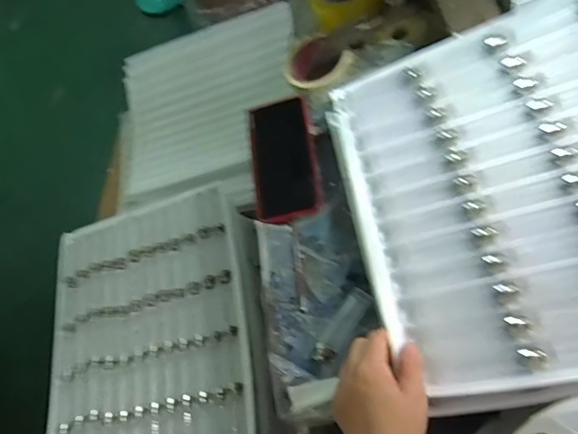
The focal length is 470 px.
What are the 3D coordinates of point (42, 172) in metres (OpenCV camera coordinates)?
(-0.808, -0.144, 1.503)

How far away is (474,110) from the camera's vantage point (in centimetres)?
47.5

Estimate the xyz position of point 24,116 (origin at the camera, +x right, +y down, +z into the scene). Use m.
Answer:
(-0.838, -0.314, 1.463)

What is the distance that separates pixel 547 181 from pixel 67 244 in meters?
0.785

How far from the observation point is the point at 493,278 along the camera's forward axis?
0.414 meters

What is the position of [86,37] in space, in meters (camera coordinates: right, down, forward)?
(-0.608, -0.531, 1.404)

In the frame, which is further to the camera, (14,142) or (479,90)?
(14,142)

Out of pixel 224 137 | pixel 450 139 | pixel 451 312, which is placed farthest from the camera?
pixel 224 137

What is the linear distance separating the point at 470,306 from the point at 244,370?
35.9 centimetres

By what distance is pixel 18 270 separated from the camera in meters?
1.464

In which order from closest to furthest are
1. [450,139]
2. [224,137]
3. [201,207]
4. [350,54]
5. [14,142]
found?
1. [450,139]
2. [350,54]
3. [201,207]
4. [224,137]
5. [14,142]

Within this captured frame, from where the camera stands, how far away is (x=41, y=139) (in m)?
1.488

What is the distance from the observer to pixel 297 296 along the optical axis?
514mm

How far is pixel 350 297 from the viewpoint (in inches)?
19.19

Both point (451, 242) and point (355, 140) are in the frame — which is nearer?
point (451, 242)

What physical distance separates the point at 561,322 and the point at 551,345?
20 millimetres

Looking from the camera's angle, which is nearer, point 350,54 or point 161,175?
point 350,54

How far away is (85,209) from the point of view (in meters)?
1.552

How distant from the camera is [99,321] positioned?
2.525ft

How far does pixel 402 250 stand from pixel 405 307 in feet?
0.180

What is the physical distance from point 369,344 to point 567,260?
0.588 feet

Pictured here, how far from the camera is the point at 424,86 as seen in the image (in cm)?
50.3

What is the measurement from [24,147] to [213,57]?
0.811 metres
